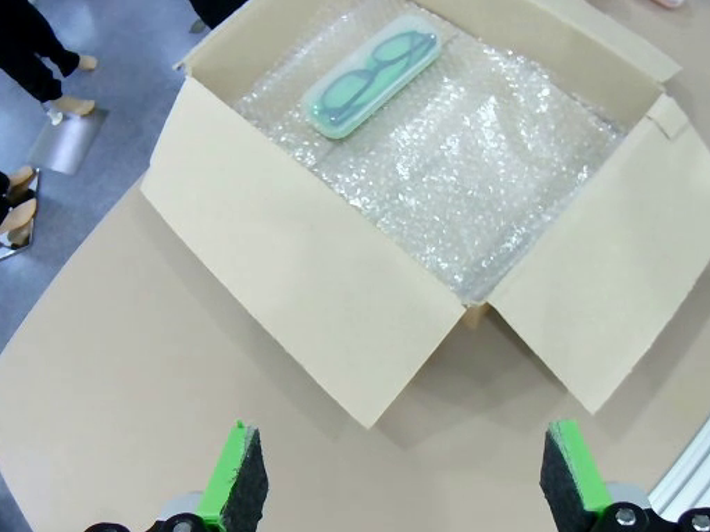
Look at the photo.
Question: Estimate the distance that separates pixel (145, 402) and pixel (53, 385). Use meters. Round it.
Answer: 0.14 m

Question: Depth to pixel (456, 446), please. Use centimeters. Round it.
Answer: 40 cm

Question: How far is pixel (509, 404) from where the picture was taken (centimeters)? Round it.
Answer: 40 cm

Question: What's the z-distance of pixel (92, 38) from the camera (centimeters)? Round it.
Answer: 203 cm

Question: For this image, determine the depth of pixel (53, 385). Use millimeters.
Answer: 489 mm

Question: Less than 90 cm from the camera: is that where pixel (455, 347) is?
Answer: yes

